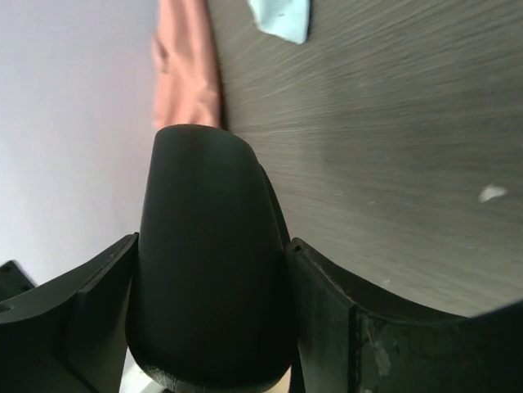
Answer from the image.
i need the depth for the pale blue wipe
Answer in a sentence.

It's 10.6 inches away.

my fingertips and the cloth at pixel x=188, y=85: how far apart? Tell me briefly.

roughly 15.1 inches

